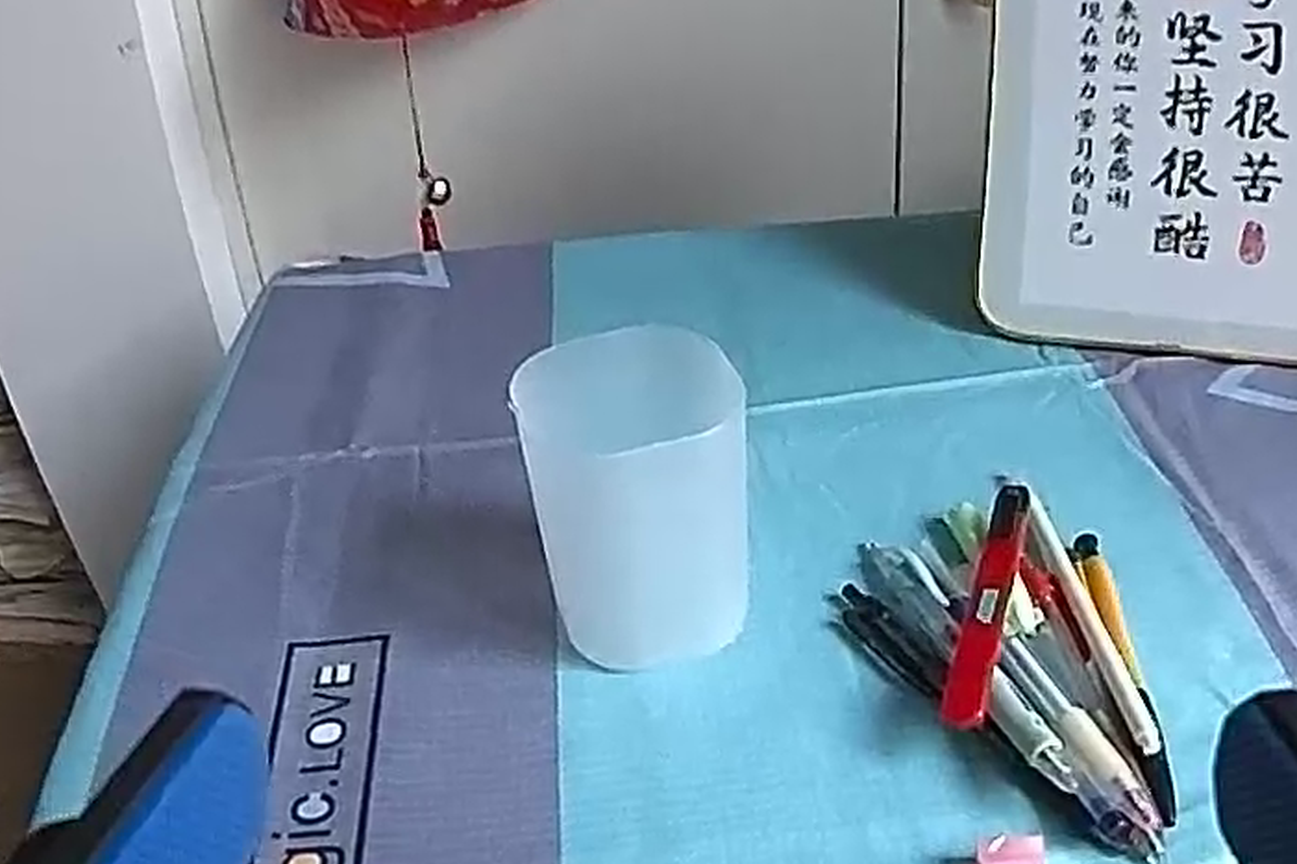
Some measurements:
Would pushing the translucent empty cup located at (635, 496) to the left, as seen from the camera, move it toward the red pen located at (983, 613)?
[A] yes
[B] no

[B] no

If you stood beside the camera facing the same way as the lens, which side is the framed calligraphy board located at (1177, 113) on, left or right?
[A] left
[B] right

[B] right

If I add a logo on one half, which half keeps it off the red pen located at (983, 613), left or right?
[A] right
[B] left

[B] left

